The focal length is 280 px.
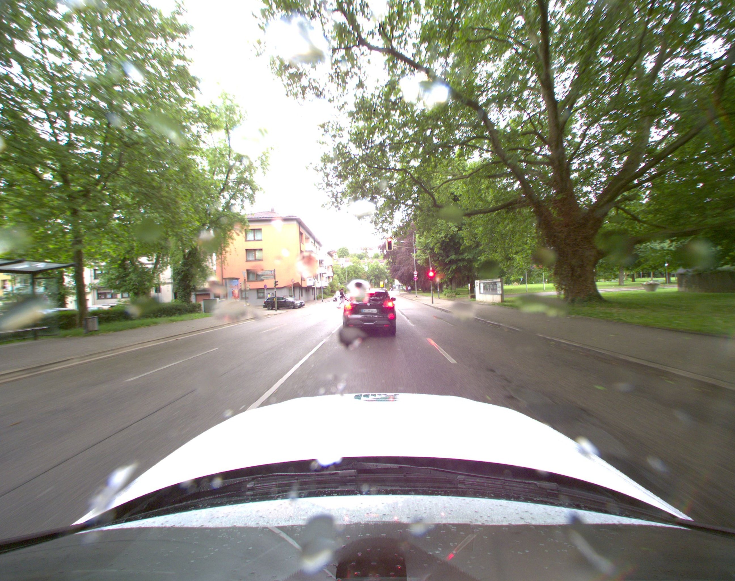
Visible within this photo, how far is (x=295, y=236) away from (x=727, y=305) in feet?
123

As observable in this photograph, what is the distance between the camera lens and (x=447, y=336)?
8.77m

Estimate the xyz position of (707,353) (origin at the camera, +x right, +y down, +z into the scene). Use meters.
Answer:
(6.39, 1.21, 5.24)

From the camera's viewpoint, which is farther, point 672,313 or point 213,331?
point 213,331

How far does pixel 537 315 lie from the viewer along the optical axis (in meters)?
12.0

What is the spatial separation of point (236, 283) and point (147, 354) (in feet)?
60.1

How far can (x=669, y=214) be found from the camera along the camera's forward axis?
1642 centimetres

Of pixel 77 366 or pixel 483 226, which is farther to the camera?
pixel 483 226

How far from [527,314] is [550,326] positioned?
3.48 metres

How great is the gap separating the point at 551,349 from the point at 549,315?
601 centimetres

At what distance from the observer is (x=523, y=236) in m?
21.3

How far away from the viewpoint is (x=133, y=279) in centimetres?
2177

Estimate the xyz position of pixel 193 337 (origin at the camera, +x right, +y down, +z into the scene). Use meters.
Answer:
(-7.09, 1.91, 10.88)

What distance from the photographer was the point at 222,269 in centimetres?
3776

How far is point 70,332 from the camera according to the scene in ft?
36.6

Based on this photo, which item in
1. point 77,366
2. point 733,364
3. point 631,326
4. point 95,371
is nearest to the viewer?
point 733,364

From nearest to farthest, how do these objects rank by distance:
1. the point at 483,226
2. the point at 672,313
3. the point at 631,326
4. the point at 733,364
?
the point at 733,364 → the point at 631,326 → the point at 672,313 → the point at 483,226

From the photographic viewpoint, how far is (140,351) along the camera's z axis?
331 inches

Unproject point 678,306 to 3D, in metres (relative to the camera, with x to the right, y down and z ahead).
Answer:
(12.51, 0.72, 11.24)

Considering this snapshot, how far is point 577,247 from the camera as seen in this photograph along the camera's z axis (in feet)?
43.0

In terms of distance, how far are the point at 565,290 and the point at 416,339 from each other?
9870 mm

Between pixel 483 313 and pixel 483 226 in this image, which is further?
pixel 483 226

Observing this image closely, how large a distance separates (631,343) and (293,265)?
1428 inches
